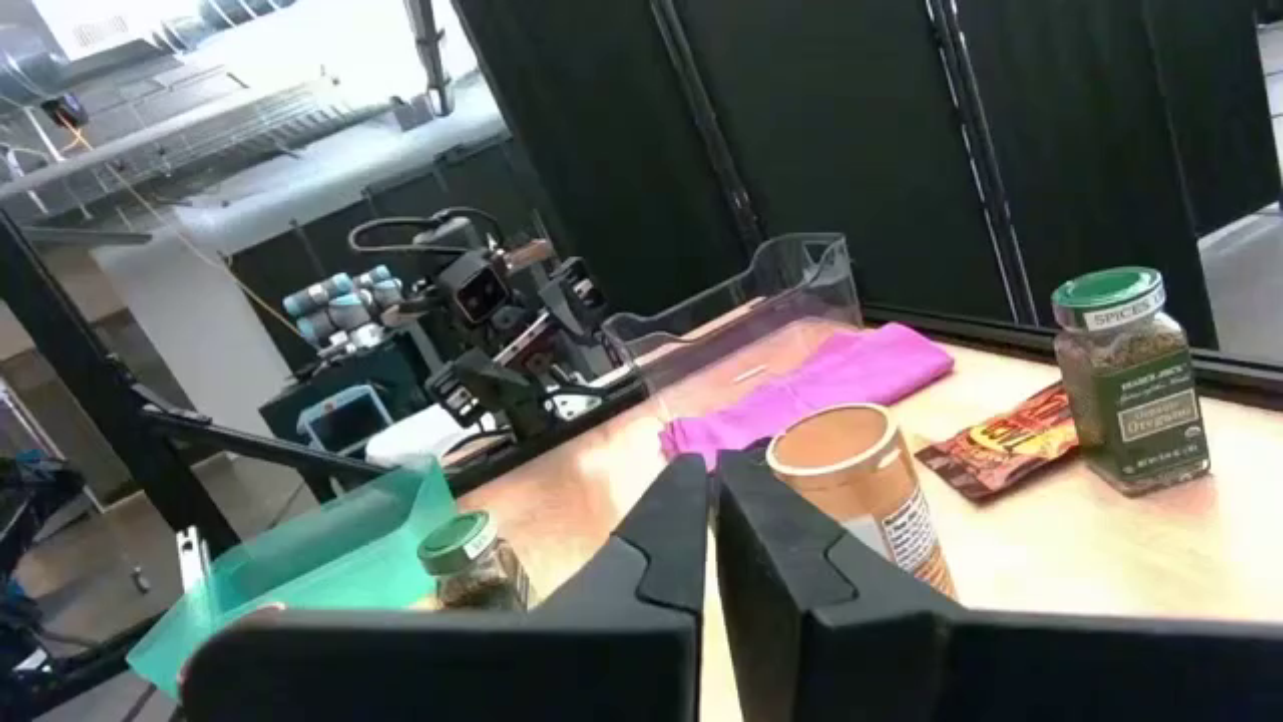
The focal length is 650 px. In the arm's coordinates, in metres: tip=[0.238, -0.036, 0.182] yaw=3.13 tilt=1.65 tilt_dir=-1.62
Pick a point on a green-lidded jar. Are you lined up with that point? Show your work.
Green-lidded jar: pixel (1125, 362)
Spot straight below the gripper: below the picture
Gap right in the picture ≈ 0.180 m
Gap up in the picture ≈ 0.196 m
Picture right, in the arm's axes = (cos(yaw), sin(yaw)) = (cos(3.13), sin(3.13)) = (-1.000, 0.012)
Picture up, in the arm's axes = (-sin(yaw), cos(yaw)) = (-0.012, -1.000)
Move = gap right · picture right + gap up · picture up = 0.180 · (-1.000, 0.012) + 0.196 · (-0.012, -1.000) = (-0.182, -0.194) m
Goal = tip + move = (0.238, -0.036) + (-0.182, -0.194) = (0.056, -0.230) m
Distance to move = √((-0.182)² + (-0.194)²) = 0.266 m
Lined up (within 0.02 m)? 0.266 ≥ 0.02, so no
